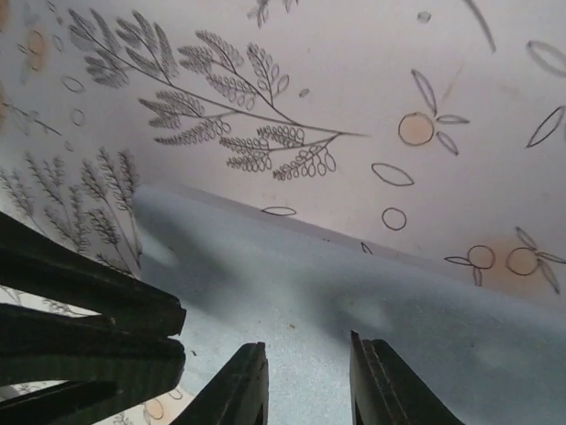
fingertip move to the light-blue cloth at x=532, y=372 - right by 5.2 cm, down by 0.1 cm and back by 0.1 cm
